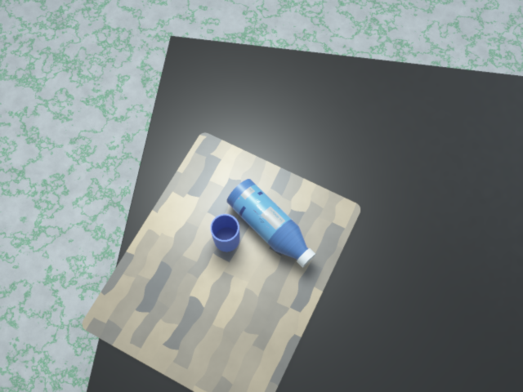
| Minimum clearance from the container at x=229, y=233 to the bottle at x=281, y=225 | 1.7cm |
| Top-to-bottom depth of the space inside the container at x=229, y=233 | 6.1cm |
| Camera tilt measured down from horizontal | 69 deg |
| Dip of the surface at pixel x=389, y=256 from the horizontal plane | 0 deg |
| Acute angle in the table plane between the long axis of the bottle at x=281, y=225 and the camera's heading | 45 deg |
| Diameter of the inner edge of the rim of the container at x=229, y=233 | 4.1cm |
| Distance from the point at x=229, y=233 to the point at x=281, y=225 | 10.0cm |
